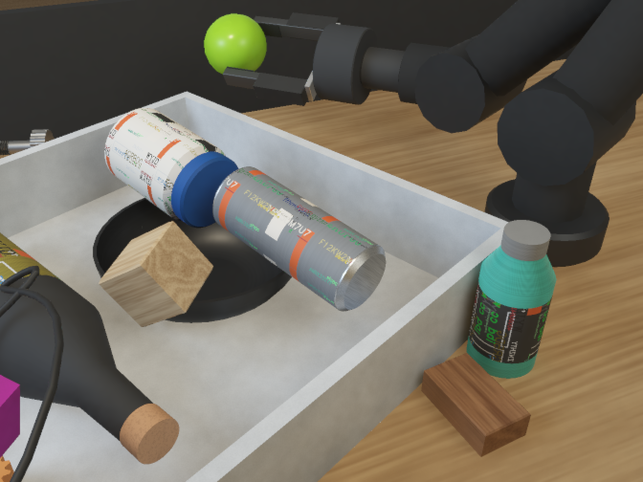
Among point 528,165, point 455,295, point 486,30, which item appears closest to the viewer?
point 455,295

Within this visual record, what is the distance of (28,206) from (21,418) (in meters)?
0.247

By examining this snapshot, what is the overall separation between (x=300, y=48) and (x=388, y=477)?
79.7cm

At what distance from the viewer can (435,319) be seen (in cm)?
46.2

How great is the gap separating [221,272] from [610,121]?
1.118ft

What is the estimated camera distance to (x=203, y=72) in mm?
1031

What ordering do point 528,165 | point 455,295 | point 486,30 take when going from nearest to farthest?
1. point 455,295
2. point 528,165
3. point 486,30

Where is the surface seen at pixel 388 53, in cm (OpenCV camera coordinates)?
(7.2, -20.2, 73.4)

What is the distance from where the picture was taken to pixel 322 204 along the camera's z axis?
64.7 centimetres

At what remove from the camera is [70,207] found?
668 millimetres

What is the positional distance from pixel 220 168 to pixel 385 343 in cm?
21.0

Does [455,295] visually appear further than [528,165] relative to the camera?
No

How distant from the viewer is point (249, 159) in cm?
69.5

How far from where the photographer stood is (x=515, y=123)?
567 millimetres

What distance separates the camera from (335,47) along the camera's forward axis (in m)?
0.729

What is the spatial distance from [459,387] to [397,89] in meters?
0.385

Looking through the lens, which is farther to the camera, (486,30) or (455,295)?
(486,30)

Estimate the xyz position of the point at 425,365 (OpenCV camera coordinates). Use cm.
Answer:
(7.3, 8.8, 48.0)

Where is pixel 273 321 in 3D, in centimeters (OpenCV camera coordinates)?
(-3.8, 6.4, 53.6)

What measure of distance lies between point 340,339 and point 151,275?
163 millimetres

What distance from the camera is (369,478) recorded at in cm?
42.4

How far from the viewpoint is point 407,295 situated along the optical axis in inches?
22.25
